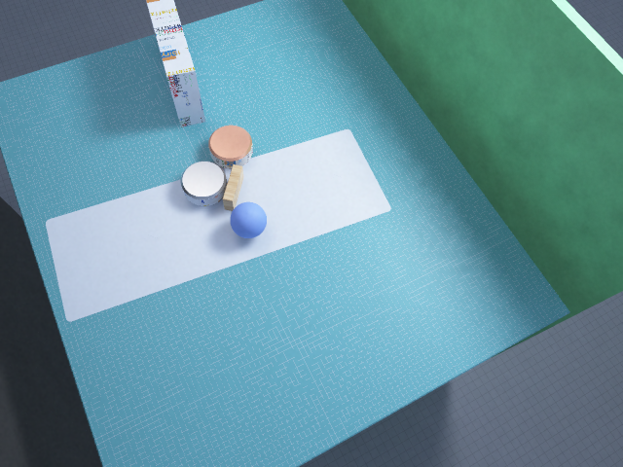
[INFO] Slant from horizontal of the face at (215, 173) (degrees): 1°
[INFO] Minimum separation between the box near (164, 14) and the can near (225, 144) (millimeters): 50 millimetres
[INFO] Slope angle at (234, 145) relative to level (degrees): 0°
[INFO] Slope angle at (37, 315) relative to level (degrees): 90°
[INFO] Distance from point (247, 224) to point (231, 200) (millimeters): 67 millimetres
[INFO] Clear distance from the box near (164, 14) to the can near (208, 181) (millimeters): 111 millimetres
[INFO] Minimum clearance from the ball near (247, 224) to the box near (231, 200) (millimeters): 13 millimetres
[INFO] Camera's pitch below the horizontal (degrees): 65°
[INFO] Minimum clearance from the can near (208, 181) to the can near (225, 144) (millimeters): 12 millimetres
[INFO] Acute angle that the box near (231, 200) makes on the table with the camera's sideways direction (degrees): 79°
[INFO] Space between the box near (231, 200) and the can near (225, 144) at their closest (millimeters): 14 millimetres
